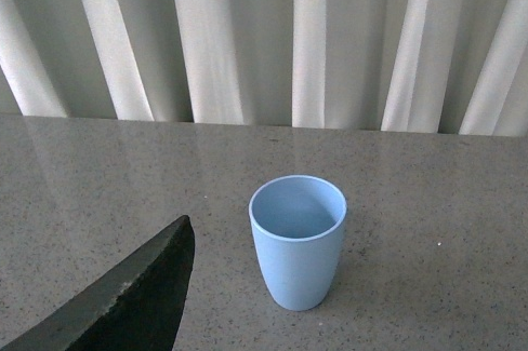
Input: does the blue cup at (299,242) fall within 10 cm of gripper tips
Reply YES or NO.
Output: NO
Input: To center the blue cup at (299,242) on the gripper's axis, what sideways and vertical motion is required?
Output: left: 3.0 cm; down: 14.8 cm
